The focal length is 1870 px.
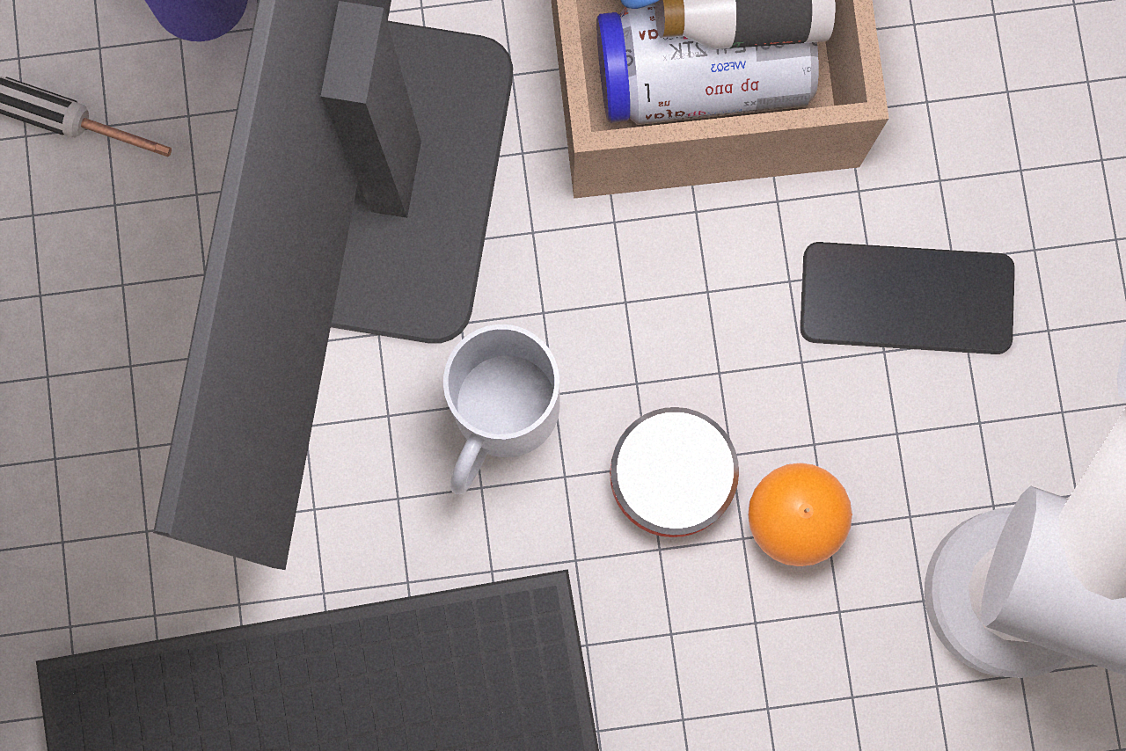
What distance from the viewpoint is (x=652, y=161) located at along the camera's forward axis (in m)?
1.221

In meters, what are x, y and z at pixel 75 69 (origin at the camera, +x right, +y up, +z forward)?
(-0.342, 0.214, 1.311)

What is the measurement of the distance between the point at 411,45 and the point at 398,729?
469 millimetres

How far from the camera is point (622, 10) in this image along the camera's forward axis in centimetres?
131.4

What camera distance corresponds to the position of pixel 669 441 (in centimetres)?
123.6

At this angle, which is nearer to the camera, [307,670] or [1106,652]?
[1106,652]

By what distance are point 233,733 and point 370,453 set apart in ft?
0.677

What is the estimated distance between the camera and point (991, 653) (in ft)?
3.988

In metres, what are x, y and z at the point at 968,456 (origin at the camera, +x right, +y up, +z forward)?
(0.275, -0.055, 1.270)

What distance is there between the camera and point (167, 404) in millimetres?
1276

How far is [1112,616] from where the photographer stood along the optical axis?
1.024 m

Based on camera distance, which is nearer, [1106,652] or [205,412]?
[205,412]

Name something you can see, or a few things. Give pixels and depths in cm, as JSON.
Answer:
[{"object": "jar", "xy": [694, 73], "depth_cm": 123.0}, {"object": "screwdriver", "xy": [61, 114], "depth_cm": 128.1}]

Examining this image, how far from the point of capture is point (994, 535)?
1.227 meters

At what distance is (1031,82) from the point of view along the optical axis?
1.308m

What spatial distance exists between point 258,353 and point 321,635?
1.065 ft

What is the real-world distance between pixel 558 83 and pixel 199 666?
468mm

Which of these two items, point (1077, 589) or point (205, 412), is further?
point (1077, 589)
